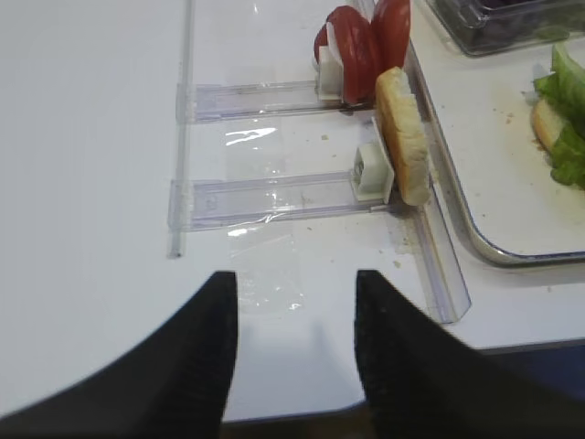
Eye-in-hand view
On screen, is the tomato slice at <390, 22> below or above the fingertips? Above
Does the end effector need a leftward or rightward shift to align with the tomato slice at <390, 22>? Right
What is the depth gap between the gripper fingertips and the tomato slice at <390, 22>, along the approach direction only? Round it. 25 cm
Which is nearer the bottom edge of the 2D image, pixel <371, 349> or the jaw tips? Pixel <371, 349>
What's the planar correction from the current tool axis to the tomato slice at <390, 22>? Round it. Right by 7 cm, up by 7 cm
